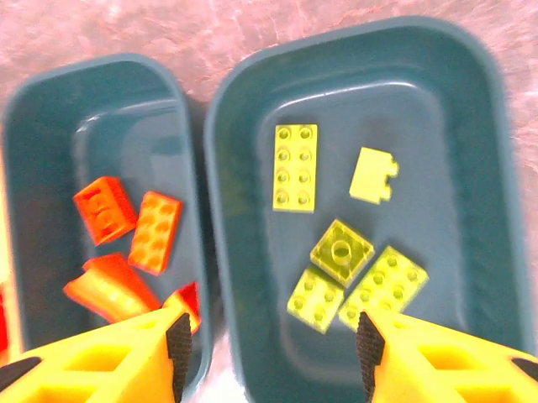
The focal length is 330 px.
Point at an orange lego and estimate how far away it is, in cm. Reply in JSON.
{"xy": [103, 205], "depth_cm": 27.6}
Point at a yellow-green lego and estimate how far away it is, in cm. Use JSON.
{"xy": [296, 140], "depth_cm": 24.2}
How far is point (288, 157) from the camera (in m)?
0.241
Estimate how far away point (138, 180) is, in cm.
29.1
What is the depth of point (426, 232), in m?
0.230
